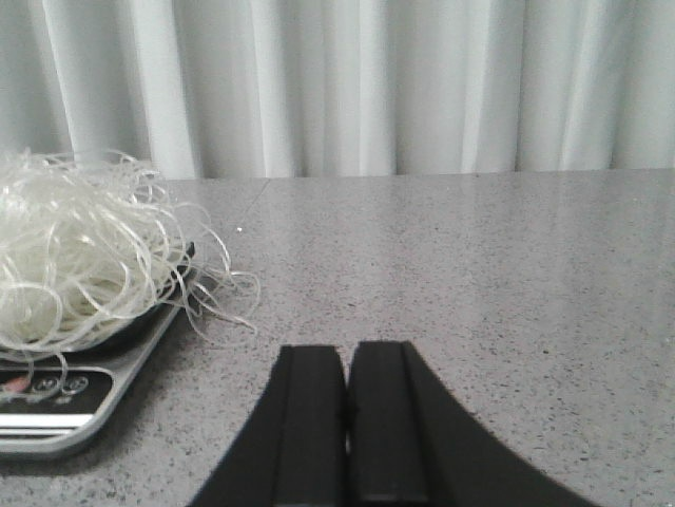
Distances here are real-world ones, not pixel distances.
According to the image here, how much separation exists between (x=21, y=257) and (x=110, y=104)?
48.5 cm

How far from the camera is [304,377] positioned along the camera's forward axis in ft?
0.310

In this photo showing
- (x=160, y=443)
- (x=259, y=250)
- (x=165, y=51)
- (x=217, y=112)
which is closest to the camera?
(x=160, y=443)

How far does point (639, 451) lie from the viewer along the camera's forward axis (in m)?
0.230

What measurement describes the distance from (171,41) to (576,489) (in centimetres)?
64.9

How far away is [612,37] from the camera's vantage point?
2.059 feet

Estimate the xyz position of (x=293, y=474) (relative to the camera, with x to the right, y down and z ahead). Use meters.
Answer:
(-0.005, 0.032, 0.071)

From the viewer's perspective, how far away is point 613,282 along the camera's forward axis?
380 millimetres

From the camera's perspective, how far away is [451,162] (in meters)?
0.717

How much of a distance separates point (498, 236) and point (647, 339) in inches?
7.07

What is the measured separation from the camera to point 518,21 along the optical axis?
0.639 meters

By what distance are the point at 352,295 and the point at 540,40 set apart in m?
0.473

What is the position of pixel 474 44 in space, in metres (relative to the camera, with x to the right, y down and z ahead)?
(0.175, -0.245, 0.653)

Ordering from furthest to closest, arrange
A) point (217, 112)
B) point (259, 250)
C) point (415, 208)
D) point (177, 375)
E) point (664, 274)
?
point (217, 112) → point (415, 208) → point (259, 250) → point (664, 274) → point (177, 375)

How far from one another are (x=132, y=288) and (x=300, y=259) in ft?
0.523

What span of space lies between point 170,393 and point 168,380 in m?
0.013

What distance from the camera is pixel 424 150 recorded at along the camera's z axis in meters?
0.716

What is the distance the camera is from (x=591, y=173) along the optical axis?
65.6 cm

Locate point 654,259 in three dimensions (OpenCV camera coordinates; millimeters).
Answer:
(252, 14, 413)

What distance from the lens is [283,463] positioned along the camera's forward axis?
73 mm

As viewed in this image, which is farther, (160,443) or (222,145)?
(222,145)

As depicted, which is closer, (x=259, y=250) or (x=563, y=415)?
(x=563, y=415)

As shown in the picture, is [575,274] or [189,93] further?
[189,93]
